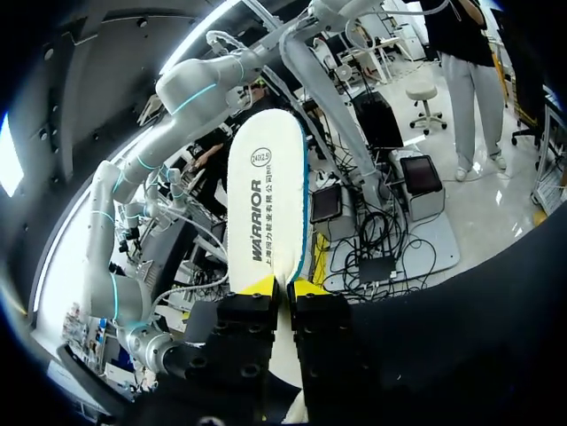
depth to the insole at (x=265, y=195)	4.8 inches.
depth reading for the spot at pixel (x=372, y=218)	42.0 inches.
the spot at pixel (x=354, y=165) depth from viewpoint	45.8 inches.
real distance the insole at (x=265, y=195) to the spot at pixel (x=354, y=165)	46.4 inches.
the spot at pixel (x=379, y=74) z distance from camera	113.2 inches.
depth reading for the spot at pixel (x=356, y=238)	42.1 inches.
